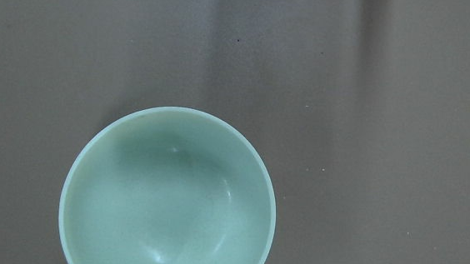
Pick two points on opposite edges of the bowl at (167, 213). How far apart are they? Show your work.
Physical size ~ 13.4 cm
Edge pixels: (59, 216), (275, 216)
Apparent size = 275 - 59 = 216 px
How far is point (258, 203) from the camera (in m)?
0.259
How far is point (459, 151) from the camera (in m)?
0.315
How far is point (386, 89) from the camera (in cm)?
31.8
